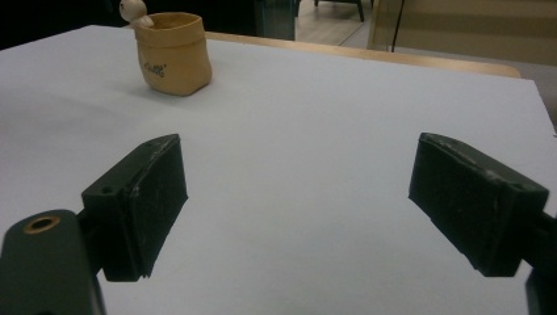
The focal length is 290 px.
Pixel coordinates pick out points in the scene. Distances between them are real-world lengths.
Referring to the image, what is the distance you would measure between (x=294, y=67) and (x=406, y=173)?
0.235m

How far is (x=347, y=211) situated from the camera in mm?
194

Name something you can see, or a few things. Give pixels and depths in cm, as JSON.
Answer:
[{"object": "tan cup", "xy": [171, 55], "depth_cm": 30.8}]

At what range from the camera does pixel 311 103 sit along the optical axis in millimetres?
315

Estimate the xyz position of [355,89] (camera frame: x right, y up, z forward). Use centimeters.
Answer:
(9.0, 7.9, 33.4)

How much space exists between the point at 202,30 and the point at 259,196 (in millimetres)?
218

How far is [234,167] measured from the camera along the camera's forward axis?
0.235 m

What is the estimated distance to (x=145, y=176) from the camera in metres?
0.074

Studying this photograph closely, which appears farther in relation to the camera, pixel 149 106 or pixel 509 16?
pixel 509 16

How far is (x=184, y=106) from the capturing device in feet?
1.052

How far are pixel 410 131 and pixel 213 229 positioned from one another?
0.193 meters

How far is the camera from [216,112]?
309 millimetres

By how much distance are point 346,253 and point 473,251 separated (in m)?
0.097

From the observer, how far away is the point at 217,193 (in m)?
0.213

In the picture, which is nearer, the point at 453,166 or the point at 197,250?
the point at 453,166

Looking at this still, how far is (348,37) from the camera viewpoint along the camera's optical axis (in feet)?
8.880

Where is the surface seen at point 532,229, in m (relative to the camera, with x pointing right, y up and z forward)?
(0.060, -0.017, 0.067)

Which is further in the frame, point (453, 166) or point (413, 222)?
point (413, 222)
